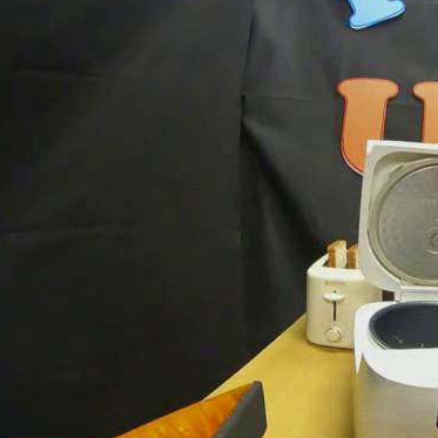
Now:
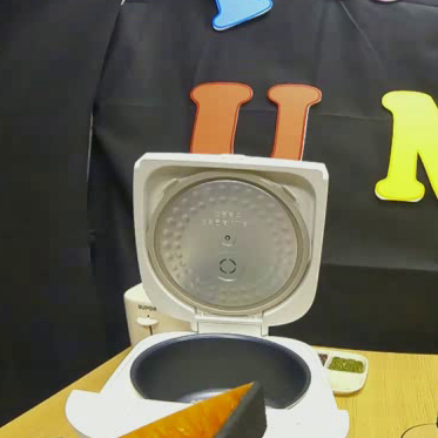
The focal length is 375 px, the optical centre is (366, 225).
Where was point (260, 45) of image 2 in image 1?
[396, 44]
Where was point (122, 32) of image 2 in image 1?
[259, 26]
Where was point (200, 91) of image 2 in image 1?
[347, 85]
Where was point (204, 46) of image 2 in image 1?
[344, 43]
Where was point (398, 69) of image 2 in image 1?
out of view
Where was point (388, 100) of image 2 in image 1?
out of view
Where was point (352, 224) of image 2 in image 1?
out of view
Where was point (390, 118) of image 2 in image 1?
out of view
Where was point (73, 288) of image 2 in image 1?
[220, 270]
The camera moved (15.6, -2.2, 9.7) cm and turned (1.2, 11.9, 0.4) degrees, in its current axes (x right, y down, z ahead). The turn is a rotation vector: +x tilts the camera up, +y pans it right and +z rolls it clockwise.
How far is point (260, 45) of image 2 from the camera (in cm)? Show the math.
In image 1: (396, 44)
Lens distortion: too large to triangulate
Depth by eye ≈ 77.3 cm
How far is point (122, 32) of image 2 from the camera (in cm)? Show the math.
In image 1: (259, 26)
Lens distortion: too large to triangulate
Depth by eye ≈ 69.1 cm
